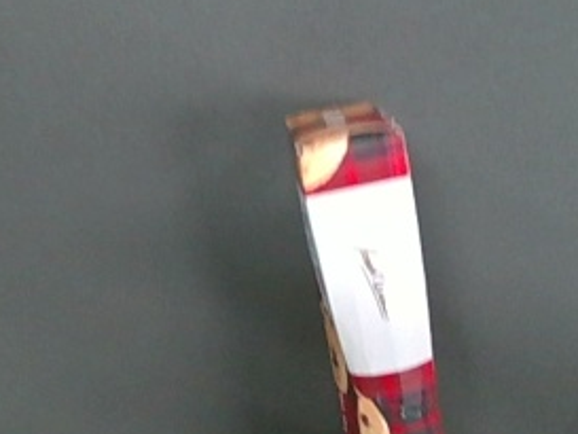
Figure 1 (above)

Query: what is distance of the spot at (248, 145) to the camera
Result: 39.1 centimeters
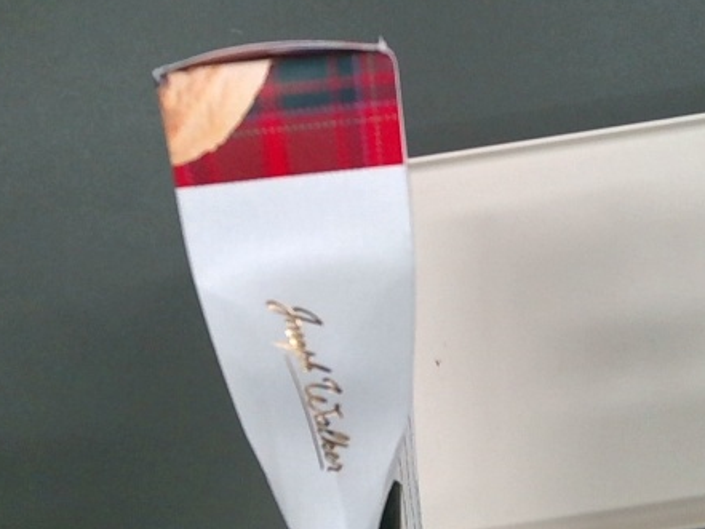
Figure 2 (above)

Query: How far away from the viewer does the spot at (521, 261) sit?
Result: 38.9 centimeters
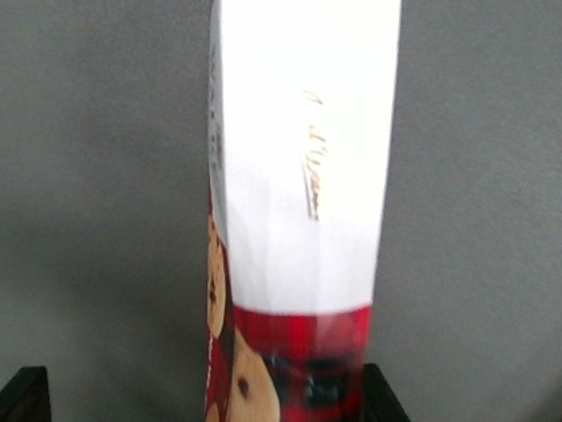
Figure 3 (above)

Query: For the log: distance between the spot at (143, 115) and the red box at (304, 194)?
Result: 10.1 centimeters
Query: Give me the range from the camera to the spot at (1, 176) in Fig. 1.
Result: 39.3 centimeters
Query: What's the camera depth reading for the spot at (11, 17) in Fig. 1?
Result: 37.6 centimeters
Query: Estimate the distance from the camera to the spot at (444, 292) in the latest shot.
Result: 22.4 centimeters
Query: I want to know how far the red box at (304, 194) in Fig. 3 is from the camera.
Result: 11.8 centimeters
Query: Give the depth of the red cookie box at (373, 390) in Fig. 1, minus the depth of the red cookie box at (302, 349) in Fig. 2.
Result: 22.0 centimeters
